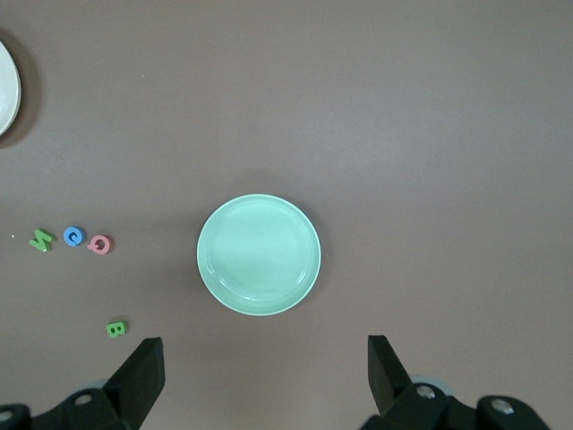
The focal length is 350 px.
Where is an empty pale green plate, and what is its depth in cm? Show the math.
Position in the image: (259, 255)
Opposite edges: (197, 254), (320, 254)
Size in the image = 320 - 197 = 123 px
Actual size ≈ 19.8 cm
Distance from the camera = focal length * actual size / size in the image = 350 * 19.8 / 123 = 56.3 cm
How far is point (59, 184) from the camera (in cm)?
57.6
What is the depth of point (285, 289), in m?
0.579
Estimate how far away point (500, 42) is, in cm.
52.6
